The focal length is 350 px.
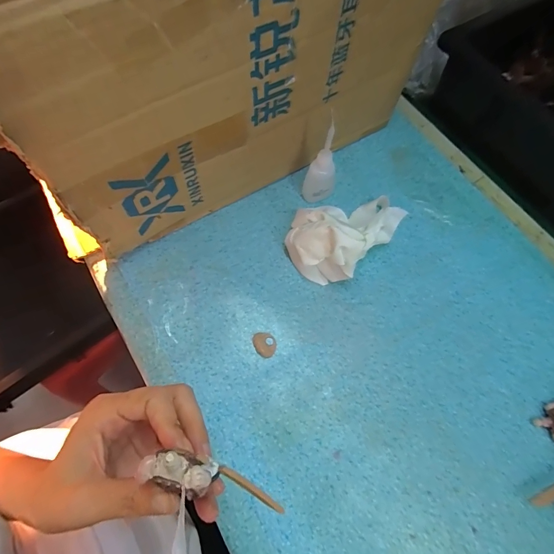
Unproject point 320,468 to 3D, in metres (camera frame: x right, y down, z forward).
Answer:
(0.036, 0.160, 0.290)

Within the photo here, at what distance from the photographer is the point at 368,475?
29.0cm

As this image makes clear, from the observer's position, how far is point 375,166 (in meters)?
0.418

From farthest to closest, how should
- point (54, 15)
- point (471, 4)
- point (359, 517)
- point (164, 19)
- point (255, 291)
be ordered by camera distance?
point (471, 4) > point (255, 291) > point (359, 517) > point (164, 19) > point (54, 15)

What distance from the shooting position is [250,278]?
35.3 cm

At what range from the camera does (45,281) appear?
0.662 m

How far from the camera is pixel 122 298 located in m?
0.341

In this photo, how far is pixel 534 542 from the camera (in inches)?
10.75

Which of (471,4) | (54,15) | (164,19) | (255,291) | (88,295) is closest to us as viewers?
(54,15)

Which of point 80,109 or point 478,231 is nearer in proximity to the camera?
point 80,109

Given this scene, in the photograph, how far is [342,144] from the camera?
41.8 cm

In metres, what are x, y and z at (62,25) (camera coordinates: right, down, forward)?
(-0.102, -0.120, 0.167)

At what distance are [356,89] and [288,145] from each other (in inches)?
3.31

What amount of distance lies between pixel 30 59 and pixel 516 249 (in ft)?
1.429

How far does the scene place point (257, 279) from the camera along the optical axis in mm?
353

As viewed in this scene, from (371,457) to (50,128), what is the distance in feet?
1.089

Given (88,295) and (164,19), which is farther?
(88,295)

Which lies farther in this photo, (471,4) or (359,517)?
(471,4)

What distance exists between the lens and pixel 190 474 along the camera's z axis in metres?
0.165

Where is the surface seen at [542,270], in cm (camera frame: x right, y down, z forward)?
(28.0, -0.7, 36.7)

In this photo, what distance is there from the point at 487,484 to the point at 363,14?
390mm

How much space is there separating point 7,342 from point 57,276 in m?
0.143

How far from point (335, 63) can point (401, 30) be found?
69 millimetres
